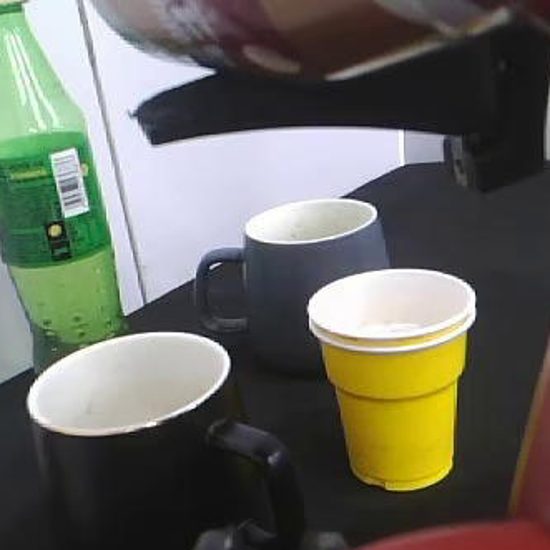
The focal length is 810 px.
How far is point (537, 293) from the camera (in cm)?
53.9
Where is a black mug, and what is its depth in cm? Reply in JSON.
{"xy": [153, 464], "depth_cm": 29.5}
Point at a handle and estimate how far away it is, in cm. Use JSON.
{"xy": [211, 323], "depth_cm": 53.7}
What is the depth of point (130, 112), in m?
0.581
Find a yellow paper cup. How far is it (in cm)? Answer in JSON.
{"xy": [396, 383], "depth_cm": 34.2}
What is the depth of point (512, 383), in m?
0.442
